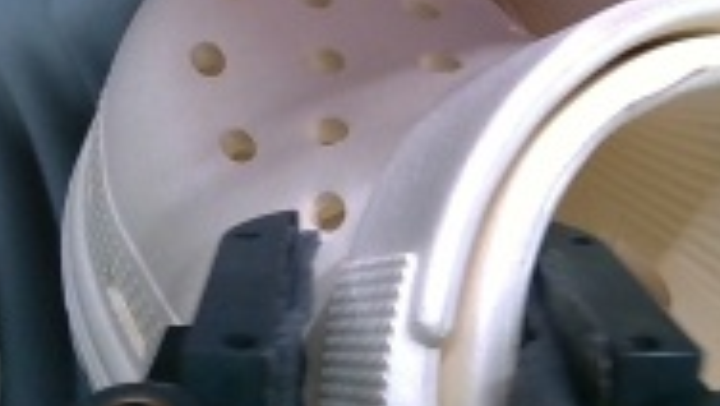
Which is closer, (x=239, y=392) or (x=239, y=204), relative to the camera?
(x=239, y=392)

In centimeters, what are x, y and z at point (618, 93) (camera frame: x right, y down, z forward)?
(2.7, -1.1, 8.8)

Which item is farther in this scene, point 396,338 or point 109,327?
point 109,327

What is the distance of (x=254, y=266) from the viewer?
94 mm

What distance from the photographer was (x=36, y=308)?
189 millimetres

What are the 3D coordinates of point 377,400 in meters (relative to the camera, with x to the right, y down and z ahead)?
(0.002, 0.019, 0.080)

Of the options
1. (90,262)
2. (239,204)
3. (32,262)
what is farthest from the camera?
(32,262)

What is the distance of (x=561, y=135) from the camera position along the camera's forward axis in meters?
0.086

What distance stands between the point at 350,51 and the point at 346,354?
9.2 cm

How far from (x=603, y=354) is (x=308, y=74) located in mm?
96

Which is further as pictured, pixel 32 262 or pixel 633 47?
pixel 32 262

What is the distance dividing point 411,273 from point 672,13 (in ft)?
0.127

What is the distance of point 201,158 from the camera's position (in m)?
0.142

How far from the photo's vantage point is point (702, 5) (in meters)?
0.089

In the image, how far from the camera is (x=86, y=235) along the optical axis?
0.533 ft

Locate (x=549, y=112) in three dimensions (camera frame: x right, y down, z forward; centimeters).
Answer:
(1.9, -0.9, 8.6)

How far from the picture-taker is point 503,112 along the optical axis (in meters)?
0.084

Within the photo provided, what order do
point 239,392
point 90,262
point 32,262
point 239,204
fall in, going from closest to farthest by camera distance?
point 239,392 → point 239,204 → point 90,262 → point 32,262

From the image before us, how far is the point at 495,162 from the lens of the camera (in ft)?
0.275

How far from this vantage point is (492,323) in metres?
0.081

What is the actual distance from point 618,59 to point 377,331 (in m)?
0.039

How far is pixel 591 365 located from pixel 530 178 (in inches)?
0.78
